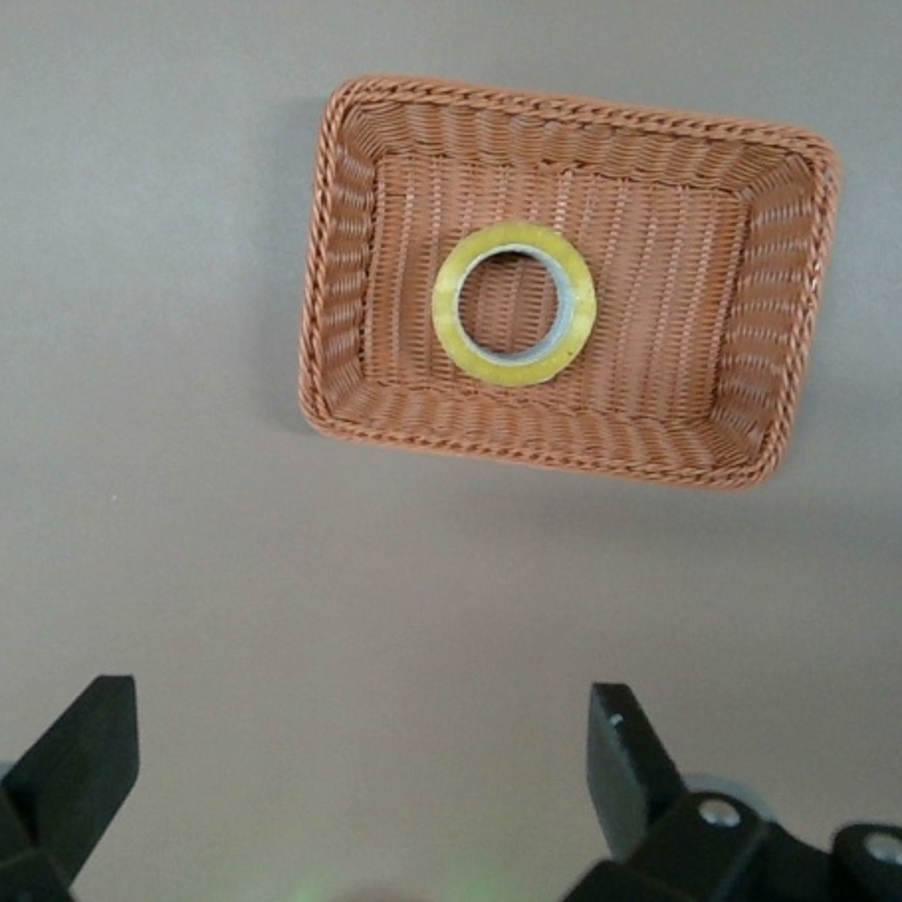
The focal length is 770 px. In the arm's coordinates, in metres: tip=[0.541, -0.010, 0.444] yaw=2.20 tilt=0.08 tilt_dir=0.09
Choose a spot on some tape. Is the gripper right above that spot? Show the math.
Tape: at (522, 367)
Where the gripper would land: (421, 435)
Offset right in the image ≈ 0.073 m
Offset up in the image ≈ 0.046 m
Image right, in the arm's axes = (cos(yaw), sin(yaw)) = (cos(2.20), sin(2.20)) = (-0.589, 0.808)
Image up, in the arm's axes = (-sin(yaw), cos(yaw)) = (-0.808, -0.589)
Move = offset right × image right + offset up × image up = 0.073 × (-0.589, 0.808) + 0.046 × (-0.808, -0.589) = (-0.080, 0.032) m
New position = tip + move = (0.541, -0.010) + (-0.080, 0.032) = (0.461, 0.022) m
Distance to move = √((-0.080)² + 0.032²) = 0.086 m
Lined up (within 0.02 m)? 0.086 ≥ 0.02, so no
